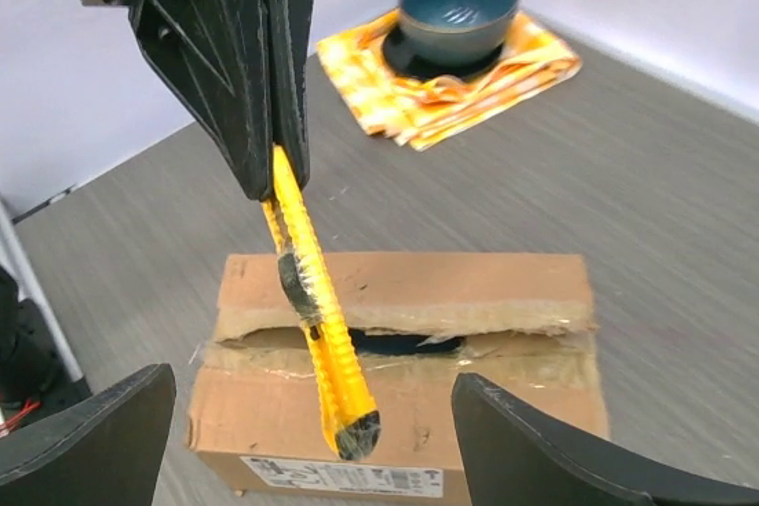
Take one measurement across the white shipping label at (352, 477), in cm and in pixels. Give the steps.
Actual size ≈ 12.9 cm
Opposite edges: (254, 471), (442, 484)
Size in pixels = √((442 − 254)² + (484 − 471)²) = 188 px
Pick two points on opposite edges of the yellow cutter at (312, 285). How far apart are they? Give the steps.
Actual size ≈ 12.1 cm
Opposite edges: (274, 146), (360, 459)
Size in pixels = √((360 − 274)² + (459 − 146)²) = 325 px
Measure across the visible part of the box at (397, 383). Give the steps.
Actual size ≈ 18.0 cm
Opposite edges: (396, 500), (400, 253)
Size in pixels = √((400 − 396)² + (500 − 253)²) = 247 px
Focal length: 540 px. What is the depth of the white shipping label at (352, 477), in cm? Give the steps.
Distance = focal length × actual size / size in pixels = 540 × 12.9 / 188 = 37.1 cm
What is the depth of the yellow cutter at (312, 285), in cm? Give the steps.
Distance = focal length × actual size / size in pixels = 540 × 12.1 / 325 = 20.1 cm
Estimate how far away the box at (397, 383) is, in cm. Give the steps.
Distance = focal length × actual size / size in pixels = 540 × 18.0 / 247 = 39.4 cm
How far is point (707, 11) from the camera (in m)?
0.562
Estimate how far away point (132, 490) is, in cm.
12.2
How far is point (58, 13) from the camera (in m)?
0.601
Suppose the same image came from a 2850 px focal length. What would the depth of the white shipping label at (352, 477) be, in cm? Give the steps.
Distance = focal length × actual size / size in pixels = 2850 × 12.9 / 188 = 195.6 cm
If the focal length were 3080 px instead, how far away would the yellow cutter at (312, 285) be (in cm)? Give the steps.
Distance = focal length × actual size / size in pixels = 3080 × 12.1 / 325 = 114.7 cm
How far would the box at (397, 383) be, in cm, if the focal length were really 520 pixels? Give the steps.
Distance = focal length × actual size / size in pixels = 520 × 18.0 / 247 = 37.9 cm
